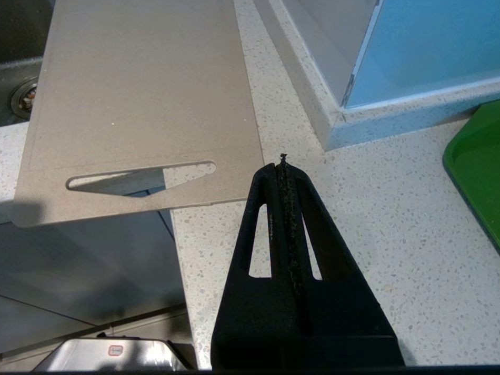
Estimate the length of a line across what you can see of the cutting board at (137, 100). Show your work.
Physical span ≈ 25.6 cm
Endpoints: (32, 113), (249, 87)
Apparent span = √((249 − 32)² + (113 − 87)²) = 219 px
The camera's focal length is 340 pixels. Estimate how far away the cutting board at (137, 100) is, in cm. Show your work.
Distance from the camera = focal length × physical span / apparent span = 340 × 25.6 / 219 = 39.7 cm
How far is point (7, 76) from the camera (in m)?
0.705
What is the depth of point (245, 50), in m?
0.453
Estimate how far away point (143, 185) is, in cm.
35.9
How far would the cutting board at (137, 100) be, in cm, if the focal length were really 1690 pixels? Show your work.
Distance from the camera = focal length × physical span / apparent span = 1690 × 25.6 / 219 = 197.6 cm
